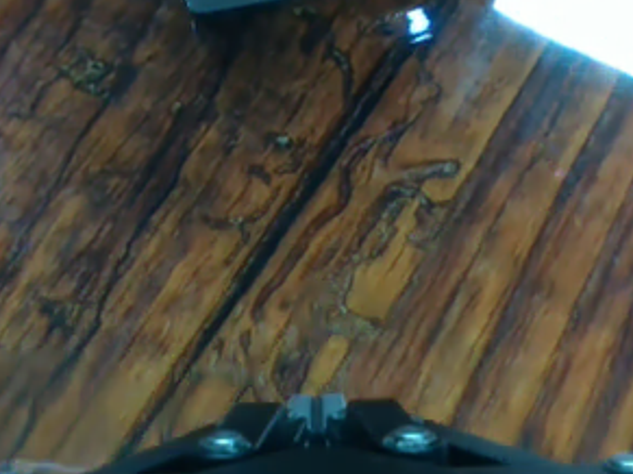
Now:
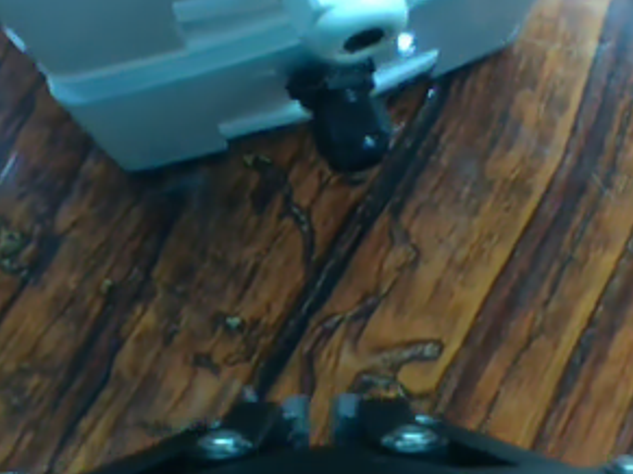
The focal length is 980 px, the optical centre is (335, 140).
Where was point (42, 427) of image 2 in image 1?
[120, 218]
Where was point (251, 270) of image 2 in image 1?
[298, 99]
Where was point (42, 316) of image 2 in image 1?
[121, 130]
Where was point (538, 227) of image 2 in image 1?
[541, 72]
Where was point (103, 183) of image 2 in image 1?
[174, 26]
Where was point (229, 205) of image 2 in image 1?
[281, 47]
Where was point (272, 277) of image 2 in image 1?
[316, 104]
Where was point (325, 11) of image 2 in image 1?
out of view
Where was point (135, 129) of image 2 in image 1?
out of view
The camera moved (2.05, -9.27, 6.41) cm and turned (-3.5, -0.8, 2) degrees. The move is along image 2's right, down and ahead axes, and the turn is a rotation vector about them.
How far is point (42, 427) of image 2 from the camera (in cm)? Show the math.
Same point in image 1: (120, 218)
Lens distortion: small
Without the rotation = (120, 218) rotated by (3.5, 0.8, -2) degrees = (137, 165)
Shift in y = 165 - 427 = -262 px
Pixels from centre = 165 - 140 = 25 px
Depth = (focal length · move down - pixels from centre · move ahead) / shift = (980 · (-9.27) - 25 · 6.41) / (-262) = (-9084.6 - 160.25) / (-262) = -9244.85 / (-262) = 35.3 cm
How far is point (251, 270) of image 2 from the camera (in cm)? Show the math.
Same point in image 1: (298, 99)
Lens distortion: small
Without the rotation = (298, 99) rotated by (3.5, 0.8, -2) degrees = (309, 40)
Shift in y = 40 - 270 = -230 px
Pixels from centre = 40 - 140 = -100 px
Depth = (focal length · move down - pixels from centre · move ahead) / shift = (980 · (-9.27) - (-100) · 6.41) / (-230) = (-9084.6 - (-641)) / (-230) = -8443.6 / (-230) = 36.7 cm
